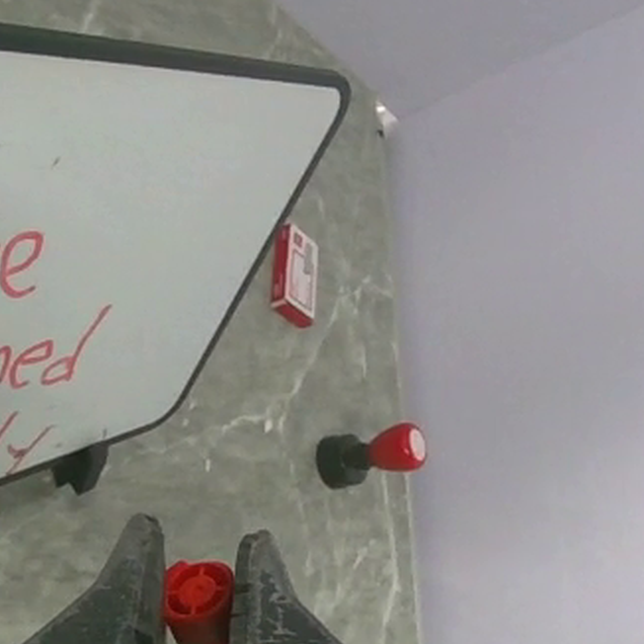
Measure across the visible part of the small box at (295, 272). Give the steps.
Actual span ≈ 7.7 cm
Endpoints: (293, 322), (297, 227)
Span in pixels = √((297 - 293)² + (322 - 227)²) = 95 px
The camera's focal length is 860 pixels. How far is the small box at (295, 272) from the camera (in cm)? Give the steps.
Distance = focal length × actual span / span in pixels = 860 × 7.7 / 95 = 69.7 cm
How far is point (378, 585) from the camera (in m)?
0.68
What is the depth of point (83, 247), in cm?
31.3
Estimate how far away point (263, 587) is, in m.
0.11
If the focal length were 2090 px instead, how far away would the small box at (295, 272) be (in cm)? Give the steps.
Distance = focal length × actual span / span in pixels = 2090 × 7.7 / 95 = 169.4 cm
